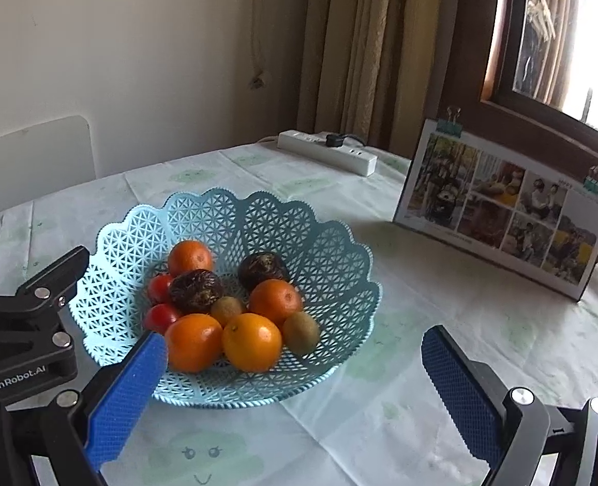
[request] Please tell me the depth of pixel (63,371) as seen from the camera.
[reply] It's 0.087 m away.
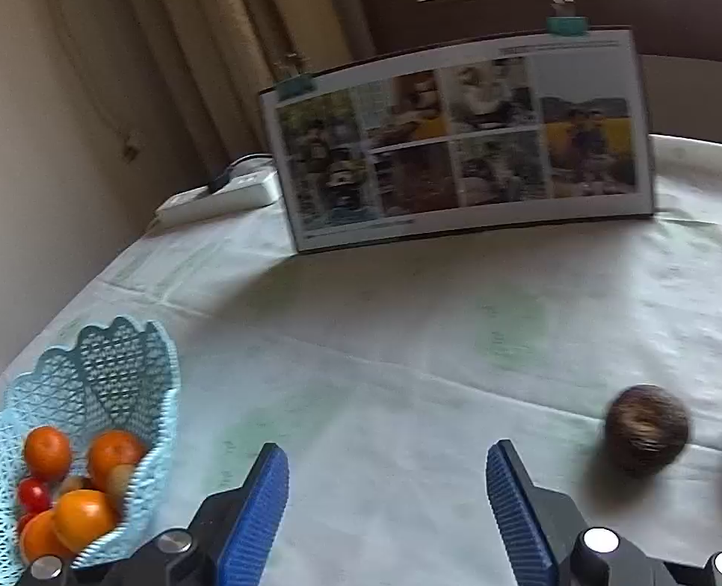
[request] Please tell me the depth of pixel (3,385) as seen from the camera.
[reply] It's 0.405 m away.
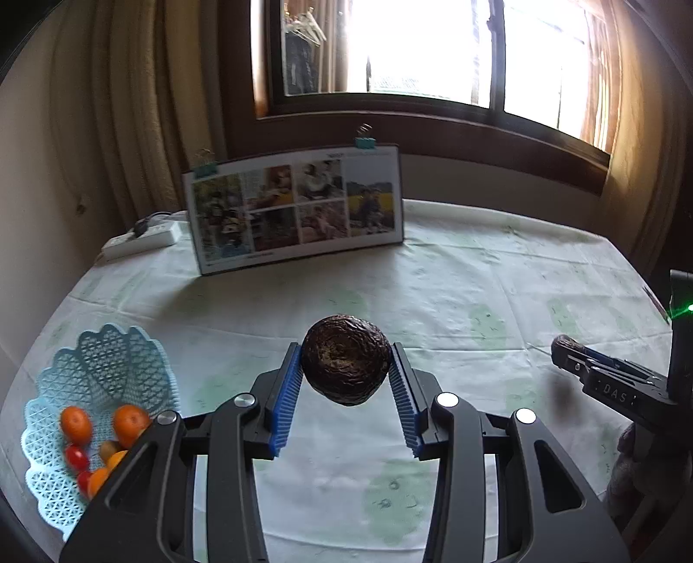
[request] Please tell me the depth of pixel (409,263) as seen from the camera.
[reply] It's 0.340 m away.
